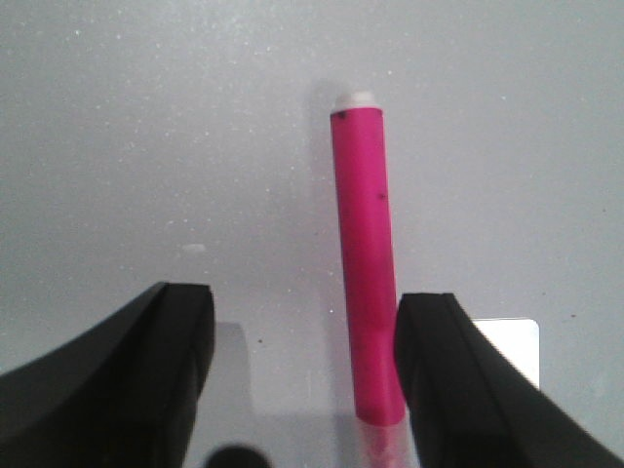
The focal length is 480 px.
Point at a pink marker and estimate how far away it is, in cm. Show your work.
Pixel: (356, 116)
Endpoints: (354, 93), (379, 426)
Size in the image = √((379 - 354)² + (426 - 93)²) = 334 px
Real size ≈ 9.8 cm
Depth = focal length × real size / size in the image = 480 × 9.8 / 334 = 14.1 cm
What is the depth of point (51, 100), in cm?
14.7
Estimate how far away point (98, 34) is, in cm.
14.7
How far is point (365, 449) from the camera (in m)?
0.145
